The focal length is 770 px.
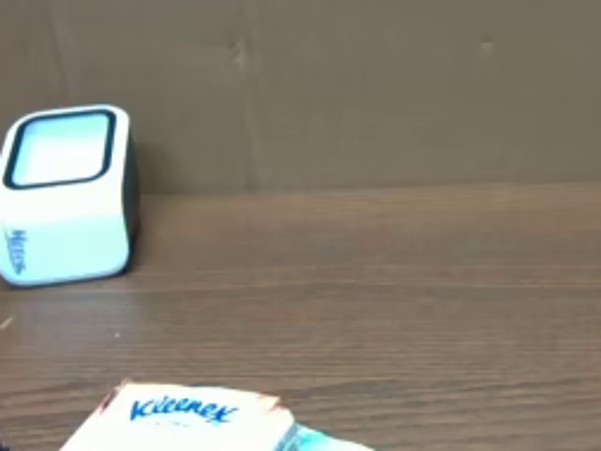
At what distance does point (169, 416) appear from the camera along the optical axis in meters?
0.198

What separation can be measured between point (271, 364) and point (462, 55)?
0.942ft

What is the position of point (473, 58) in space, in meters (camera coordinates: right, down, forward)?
(0.133, -0.128, 0.576)

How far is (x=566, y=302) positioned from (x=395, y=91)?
229 mm

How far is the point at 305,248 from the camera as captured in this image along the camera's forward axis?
1.821ft

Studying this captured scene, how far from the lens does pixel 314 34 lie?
23.28 inches

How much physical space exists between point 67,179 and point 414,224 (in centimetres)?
24.4

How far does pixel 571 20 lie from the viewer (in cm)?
54.9

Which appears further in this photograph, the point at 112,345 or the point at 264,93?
the point at 264,93

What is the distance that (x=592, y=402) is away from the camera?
369 mm

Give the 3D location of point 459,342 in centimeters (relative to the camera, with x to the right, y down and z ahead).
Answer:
(9.0, 6.6, 42.8)

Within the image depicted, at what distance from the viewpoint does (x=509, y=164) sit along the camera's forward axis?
23.96 inches

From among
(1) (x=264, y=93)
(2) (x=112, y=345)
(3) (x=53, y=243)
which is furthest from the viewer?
(1) (x=264, y=93)

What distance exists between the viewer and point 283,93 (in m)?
0.618

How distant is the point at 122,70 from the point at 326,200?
0.195 m

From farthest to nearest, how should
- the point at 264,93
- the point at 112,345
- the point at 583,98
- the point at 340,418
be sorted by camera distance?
the point at 264,93 → the point at 583,98 → the point at 112,345 → the point at 340,418

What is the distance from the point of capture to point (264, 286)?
0.513 meters

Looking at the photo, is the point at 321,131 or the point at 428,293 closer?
the point at 428,293

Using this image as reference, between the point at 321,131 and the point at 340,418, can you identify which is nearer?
the point at 340,418

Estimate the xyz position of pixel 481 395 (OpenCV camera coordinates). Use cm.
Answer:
(9.2, 8.6, 38.6)

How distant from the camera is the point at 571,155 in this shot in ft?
1.954

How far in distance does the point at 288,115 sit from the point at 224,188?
9.0 cm

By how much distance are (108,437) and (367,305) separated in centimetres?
29.3
